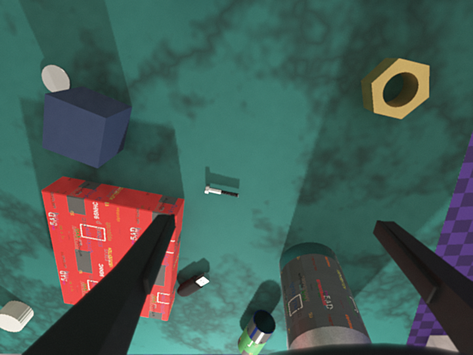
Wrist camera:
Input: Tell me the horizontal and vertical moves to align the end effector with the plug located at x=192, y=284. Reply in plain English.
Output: Shift it 6.0 cm left and 15.0 cm down.
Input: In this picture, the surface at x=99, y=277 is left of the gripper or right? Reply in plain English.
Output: left
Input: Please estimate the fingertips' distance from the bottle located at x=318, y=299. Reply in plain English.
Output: Distance is 11.8 cm.
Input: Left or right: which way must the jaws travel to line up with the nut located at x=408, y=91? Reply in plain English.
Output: Right, I think.
